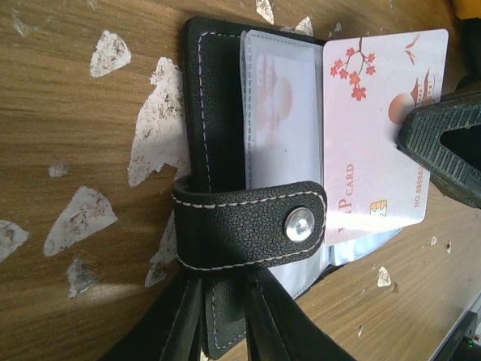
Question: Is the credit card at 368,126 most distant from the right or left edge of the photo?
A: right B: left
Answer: B

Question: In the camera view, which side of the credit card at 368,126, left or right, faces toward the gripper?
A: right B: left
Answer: B

